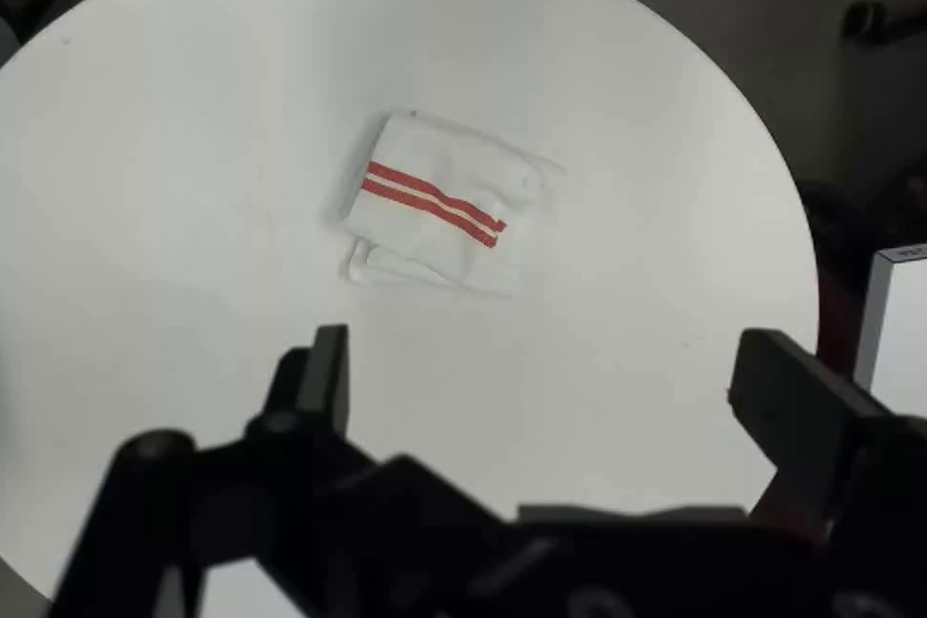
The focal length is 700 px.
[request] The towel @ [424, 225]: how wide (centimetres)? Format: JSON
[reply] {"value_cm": 16.1}
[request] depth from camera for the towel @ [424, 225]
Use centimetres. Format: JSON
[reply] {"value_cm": 61.9}
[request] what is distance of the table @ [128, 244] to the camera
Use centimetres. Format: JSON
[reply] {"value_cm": 64.1}
